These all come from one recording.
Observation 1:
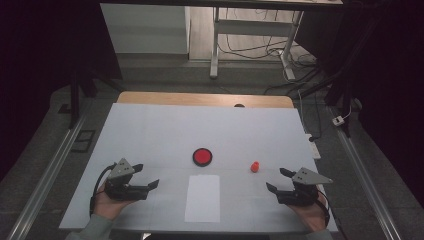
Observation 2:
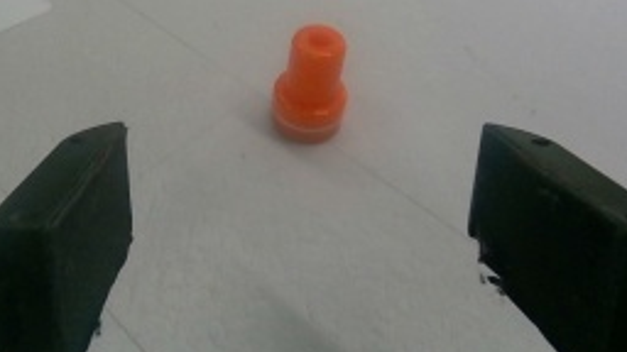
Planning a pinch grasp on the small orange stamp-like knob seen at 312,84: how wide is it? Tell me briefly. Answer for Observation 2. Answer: Something like 2.3 centimeters.
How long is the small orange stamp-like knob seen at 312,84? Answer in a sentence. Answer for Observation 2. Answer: I'd guess 4.0 centimeters.
